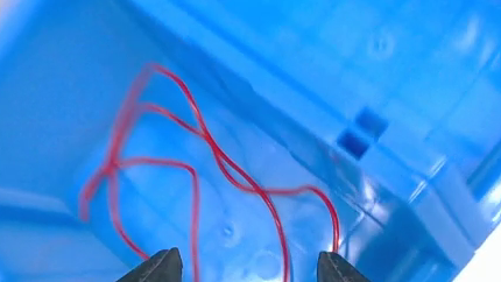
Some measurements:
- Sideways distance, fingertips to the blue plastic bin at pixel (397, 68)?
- right: 8.8 centimeters
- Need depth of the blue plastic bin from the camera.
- about 27.9 centimeters
